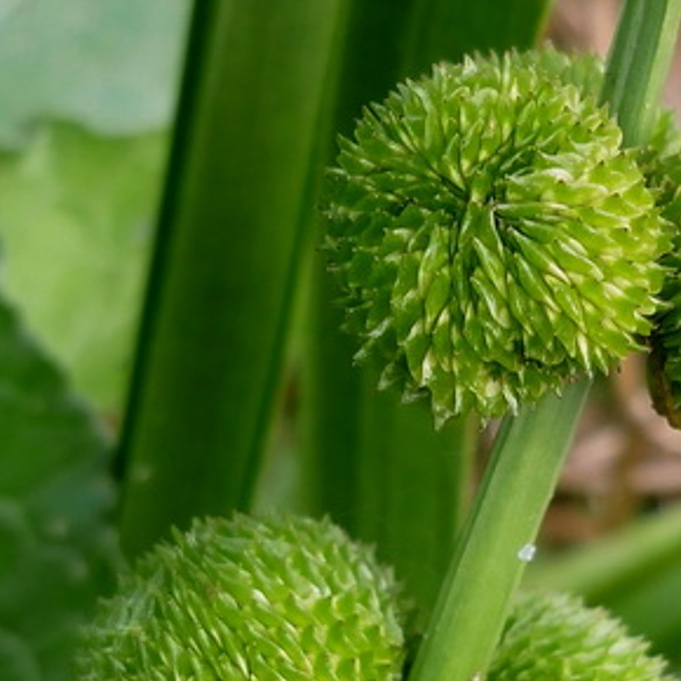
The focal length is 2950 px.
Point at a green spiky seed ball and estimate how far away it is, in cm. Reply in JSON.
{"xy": [491, 236], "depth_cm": 14.8}
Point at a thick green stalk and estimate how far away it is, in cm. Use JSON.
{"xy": [635, 106], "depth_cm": 15.2}
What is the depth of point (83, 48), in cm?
30.0
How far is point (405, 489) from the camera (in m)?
0.20
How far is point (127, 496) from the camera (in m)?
0.21
